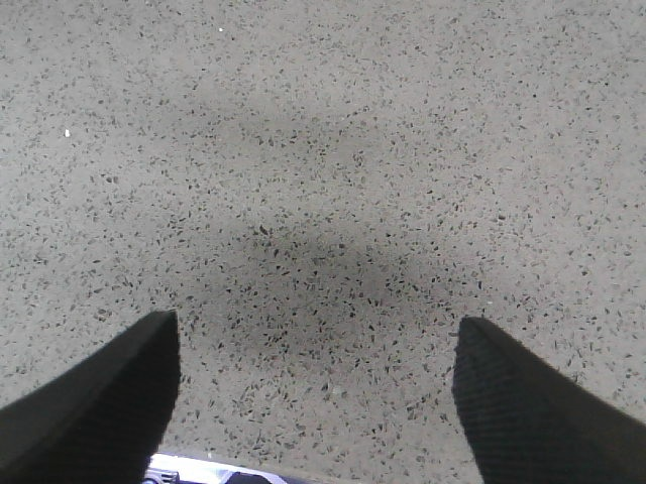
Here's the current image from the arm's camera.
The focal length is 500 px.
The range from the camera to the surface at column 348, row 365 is 226 millimetres.
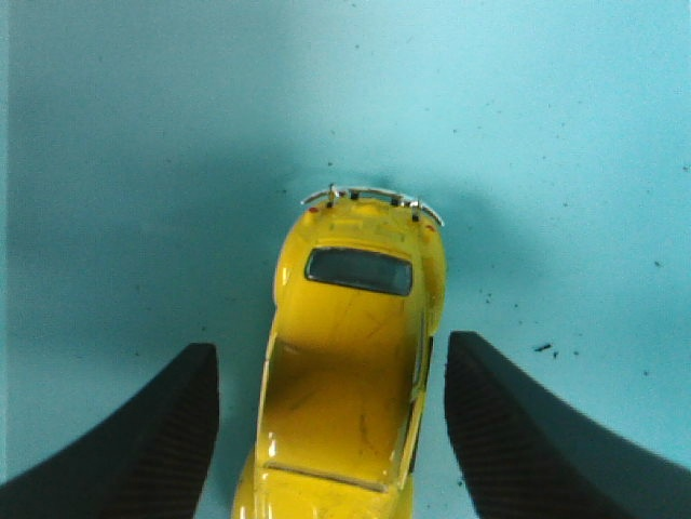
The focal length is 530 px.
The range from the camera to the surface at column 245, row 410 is 168 millimetres.
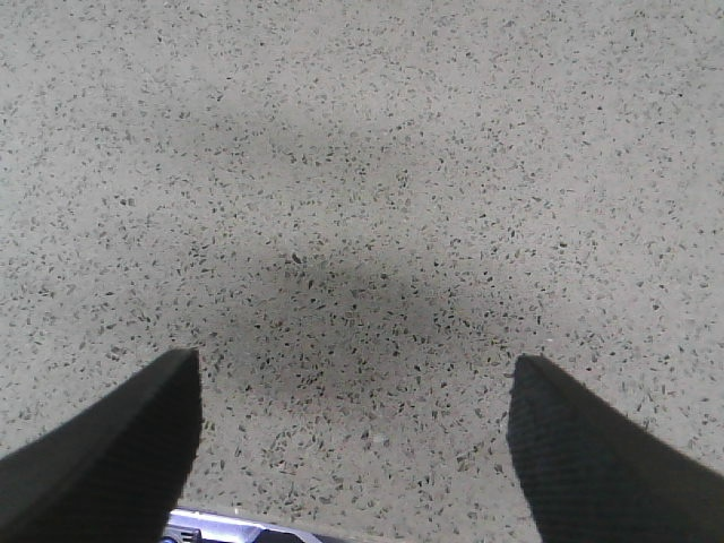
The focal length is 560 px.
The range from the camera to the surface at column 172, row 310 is 241 millimetres.
